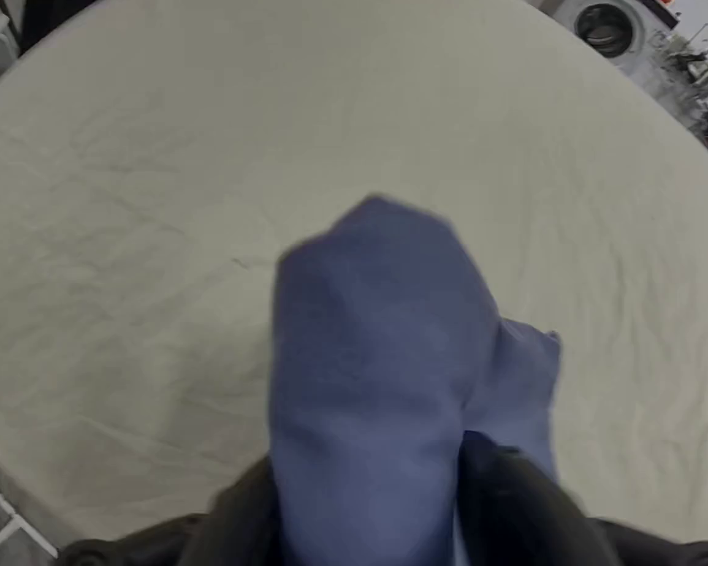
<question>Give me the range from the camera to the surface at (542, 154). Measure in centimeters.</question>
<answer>34.4</answer>
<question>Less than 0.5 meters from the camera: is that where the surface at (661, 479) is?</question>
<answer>Yes.</answer>
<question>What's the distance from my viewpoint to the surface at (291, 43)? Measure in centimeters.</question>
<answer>31.5</answer>
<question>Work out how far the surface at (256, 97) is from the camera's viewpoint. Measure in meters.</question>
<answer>0.275</answer>
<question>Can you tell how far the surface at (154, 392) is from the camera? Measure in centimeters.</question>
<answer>18.0</answer>
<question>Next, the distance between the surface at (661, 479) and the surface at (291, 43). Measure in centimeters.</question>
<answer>61.9</answer>
